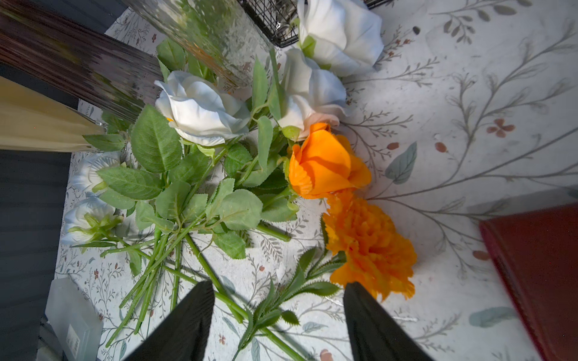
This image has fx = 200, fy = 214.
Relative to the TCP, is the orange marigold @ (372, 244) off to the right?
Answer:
Yes.
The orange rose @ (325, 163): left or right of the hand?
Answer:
Right.
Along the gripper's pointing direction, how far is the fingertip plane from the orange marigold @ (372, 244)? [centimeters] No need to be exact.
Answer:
Approximately 3 cm.
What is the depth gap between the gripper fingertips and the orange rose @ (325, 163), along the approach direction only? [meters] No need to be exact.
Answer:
Approximately 0.07 m.
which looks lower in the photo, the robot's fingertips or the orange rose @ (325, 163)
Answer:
The robot's fingertips.
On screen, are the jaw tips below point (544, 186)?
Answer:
Yes.
